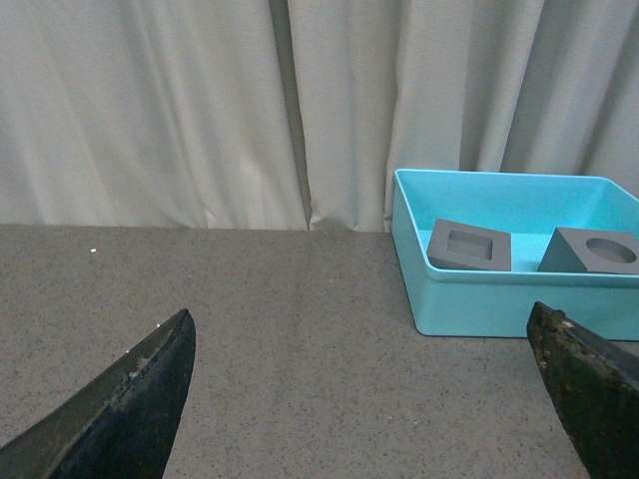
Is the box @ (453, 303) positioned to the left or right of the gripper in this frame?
right
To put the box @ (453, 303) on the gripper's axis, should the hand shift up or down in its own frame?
down
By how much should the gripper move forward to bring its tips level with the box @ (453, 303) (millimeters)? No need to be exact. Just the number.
251
